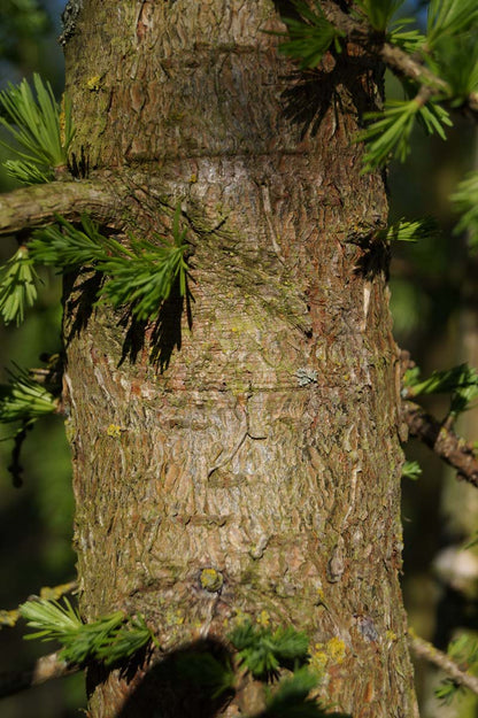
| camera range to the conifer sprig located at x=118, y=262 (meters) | 0.47 |
